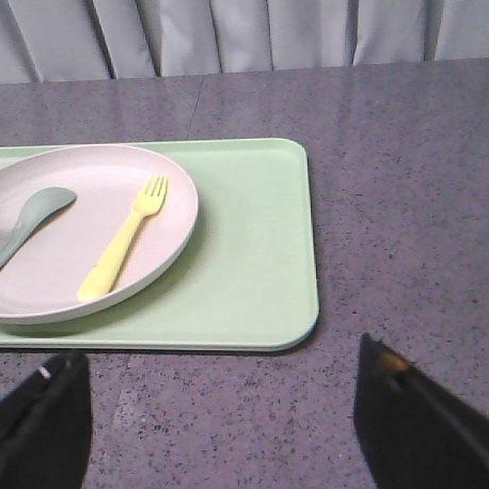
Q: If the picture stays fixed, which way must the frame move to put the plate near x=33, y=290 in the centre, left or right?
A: left
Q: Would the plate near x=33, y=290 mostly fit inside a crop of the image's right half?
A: no
